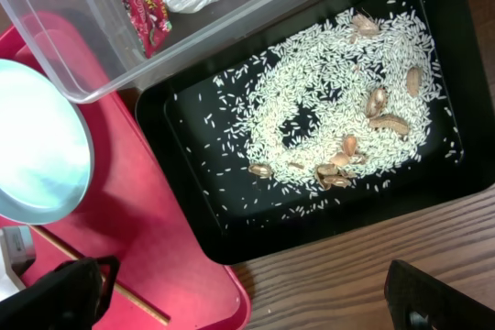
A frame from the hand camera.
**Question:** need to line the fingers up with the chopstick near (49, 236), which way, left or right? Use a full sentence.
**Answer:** In the photo, the chopstick near (49, 236) is found to the left of the gripper.

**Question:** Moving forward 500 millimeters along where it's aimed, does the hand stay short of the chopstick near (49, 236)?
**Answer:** nope

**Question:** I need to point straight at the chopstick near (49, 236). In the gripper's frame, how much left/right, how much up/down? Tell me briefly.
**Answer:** You'd move 245 millimeters left and 166 millimeters down.

